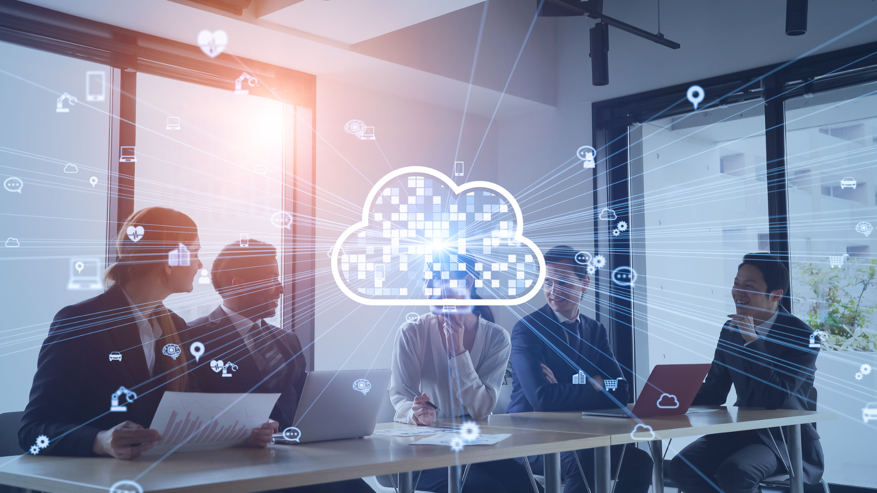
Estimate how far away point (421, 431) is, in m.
2.40
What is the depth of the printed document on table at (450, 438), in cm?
215.2
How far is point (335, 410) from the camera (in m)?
2.21
